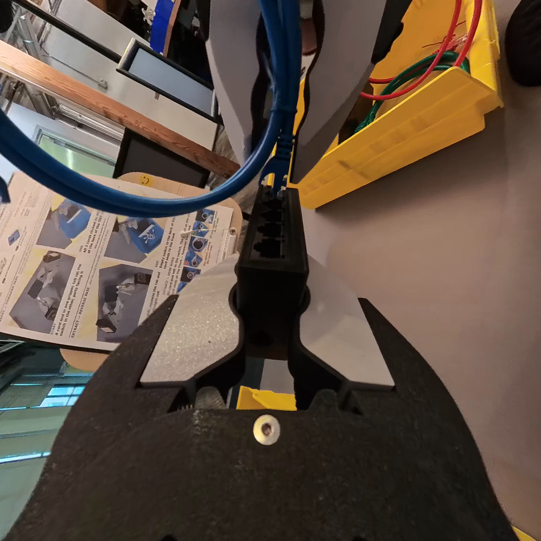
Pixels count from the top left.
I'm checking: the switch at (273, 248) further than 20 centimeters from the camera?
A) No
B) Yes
A) No
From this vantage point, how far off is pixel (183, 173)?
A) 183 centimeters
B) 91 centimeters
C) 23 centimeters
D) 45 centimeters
B) 91 centimeters
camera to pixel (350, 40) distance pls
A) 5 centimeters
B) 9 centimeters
B) 9 centimeters
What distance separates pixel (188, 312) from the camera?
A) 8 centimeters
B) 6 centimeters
A) 8 centimeters
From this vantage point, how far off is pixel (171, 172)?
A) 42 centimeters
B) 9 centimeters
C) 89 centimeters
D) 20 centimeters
C) 89 centimeters
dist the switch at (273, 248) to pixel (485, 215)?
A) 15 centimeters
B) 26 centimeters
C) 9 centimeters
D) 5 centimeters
B) 26 centimeters
